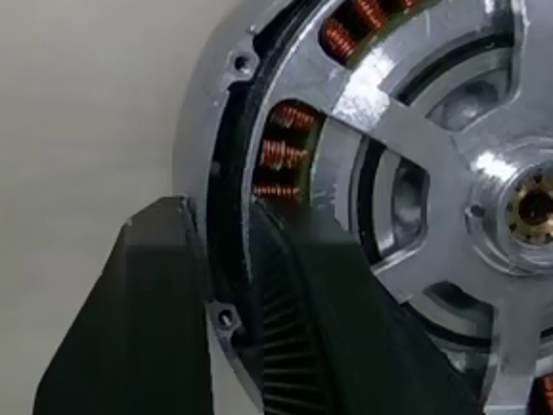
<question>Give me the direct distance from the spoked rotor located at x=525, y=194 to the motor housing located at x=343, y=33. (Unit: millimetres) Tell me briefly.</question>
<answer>About 31 millimeters, straight-line.</answer>
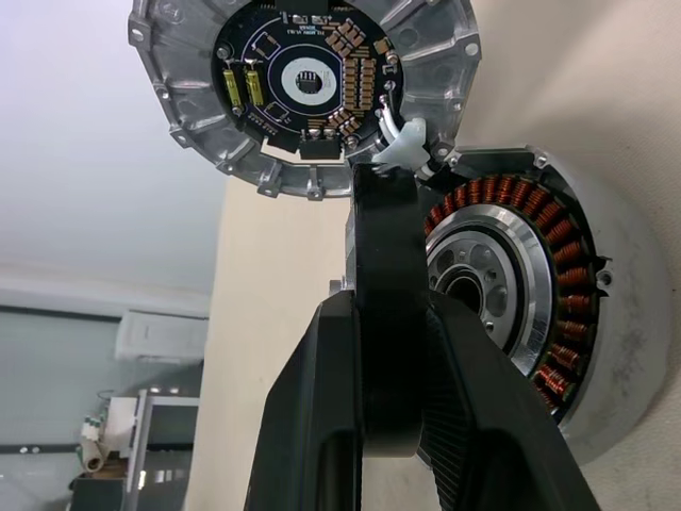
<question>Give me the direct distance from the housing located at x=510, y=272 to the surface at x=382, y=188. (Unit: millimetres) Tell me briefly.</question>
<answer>About 41 millimeters, straight-line.</answer>
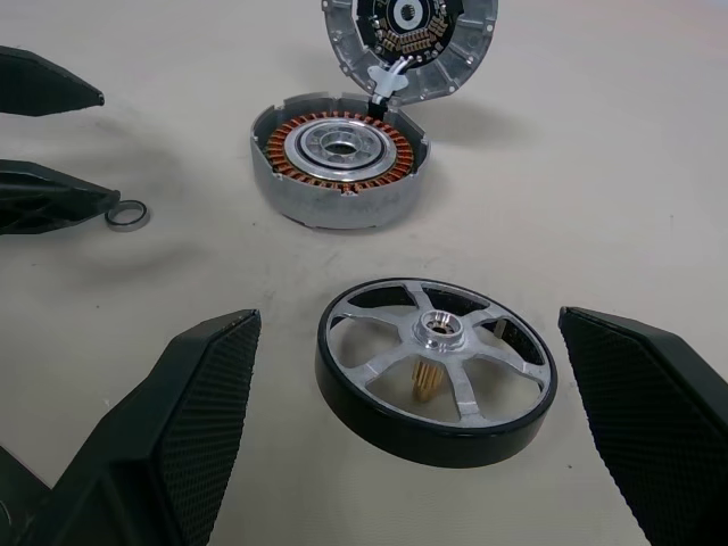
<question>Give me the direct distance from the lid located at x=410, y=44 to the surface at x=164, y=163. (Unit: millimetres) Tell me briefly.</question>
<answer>About 149 millimeters, straight-line.</answer>
